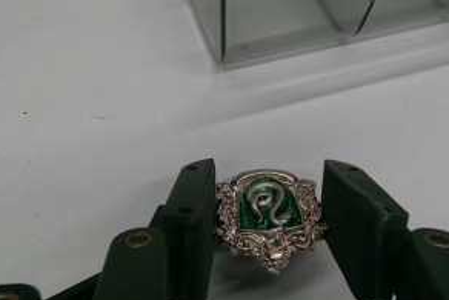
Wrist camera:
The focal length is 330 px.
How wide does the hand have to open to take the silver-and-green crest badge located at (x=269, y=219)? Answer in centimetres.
It's about 2.9 centimetres across.

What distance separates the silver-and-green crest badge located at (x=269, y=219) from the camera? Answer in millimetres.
93 millimetres.

